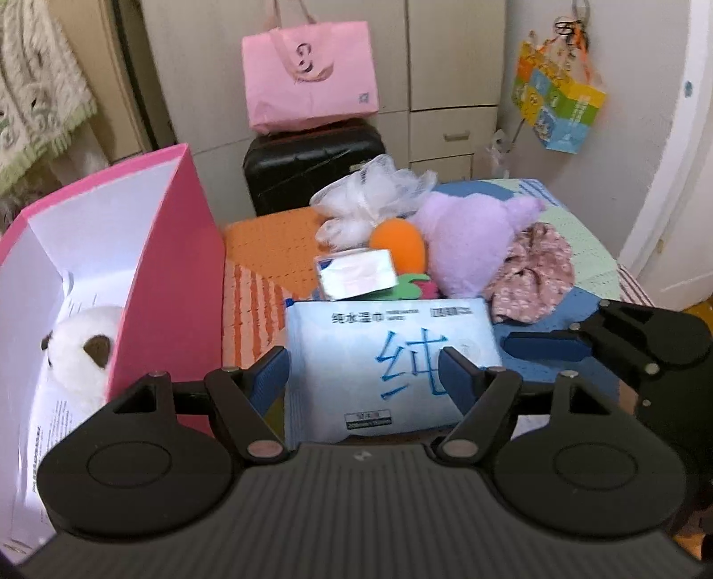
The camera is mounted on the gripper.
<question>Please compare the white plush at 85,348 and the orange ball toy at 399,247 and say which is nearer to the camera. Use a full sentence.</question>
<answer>Looking at the white plush at 85,348 and the orange ball toy at 399,247, the camera sits closer to the white plush.</answer>
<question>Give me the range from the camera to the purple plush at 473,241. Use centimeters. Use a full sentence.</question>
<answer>From the lens, the purple plush at 473,241 is about 21 cm away.</answer>
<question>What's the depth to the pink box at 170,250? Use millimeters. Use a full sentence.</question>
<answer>Seen from the camera, the pink box at 170,250 lies at a depth of 159 mm.</answer>
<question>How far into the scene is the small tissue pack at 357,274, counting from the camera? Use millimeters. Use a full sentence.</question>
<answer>The distance from the camera to the small tissue pack at 357,274 is 191 mm.</answer>
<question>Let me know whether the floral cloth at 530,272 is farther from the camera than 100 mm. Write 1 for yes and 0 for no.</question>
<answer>1</answer>
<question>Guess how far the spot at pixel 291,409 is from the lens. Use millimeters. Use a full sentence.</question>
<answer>In camera coordinates, the spot at pixel 291,409 has a depth of 149 mm.</answer>
